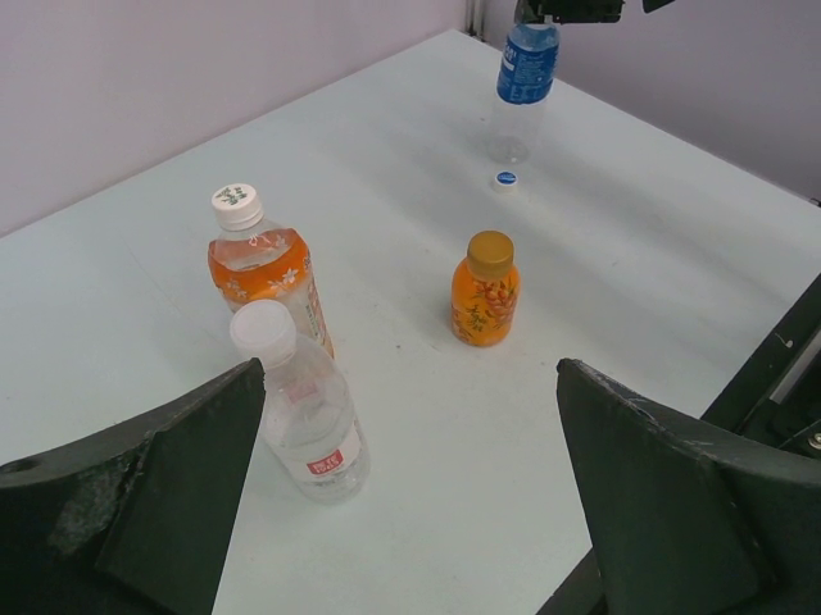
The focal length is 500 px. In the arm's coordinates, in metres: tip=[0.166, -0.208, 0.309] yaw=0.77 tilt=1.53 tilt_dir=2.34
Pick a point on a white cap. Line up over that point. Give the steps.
White cap: at (237, 205)
Spot straight below the gripper: (420, 566)
Offset right in the image ~ -0.109 m
Offset up in the image ~ 0.167 m
Image right, in the arm's axes = (cos(yaw), sin(yaw)) = (cos(0.77), sin(0.77)) = (0.718, 0.696)
Image up, in the arm's axes = (-sin(yaw), cos(yaw)) = (-0.696, 0.718)
Move = offset right * image right + offset up * image up = -0.109 * (0.718, 0.696) + 0.167 * (-0.696, 0.718) = (-0.194, 0.044) m
Target = tip + move = (0.166, -0.208) + (-0.194, 0.044) = (-0.028, -0.164) m
Distance to move = sqrt((-0.194)**2 + 0.044**2) = 0.199 m
Already lined up (within 0.02 m)? 0.199 >= 0.02, so no
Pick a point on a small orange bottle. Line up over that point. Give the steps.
Small orange bottle: at (485, 278)
Spot straight below the gripper: (420, 566)
Offset right in the image ~ 0.061 m
Offset up in the image ~ 0.208 m
Image right, in the arm's axes = (cos(yaw), sin(yaw)) = (cos(0.77), sin(0.77)) = (0.718, 0.696)
Image up, in the arm's axes = (-sin(yaw), cos(yaw)) = (-0.696, 0.718)
Move = offset right * image right + offset up * image up = 0.061 * (0.718, 0.696) + 0.208 * (-0.696, 0.718) = (-0.101, 0.192) m
Target = tip + move = (0.166, -0.208) + (-0.101, 0.192) = (0.065, -0.016) m
Distance to move = sqrt((-0.101)**2 + 0.192**2) = 0.217 m
Already lined up (within 0.02 m)? 0.217 >= 0.02, so no
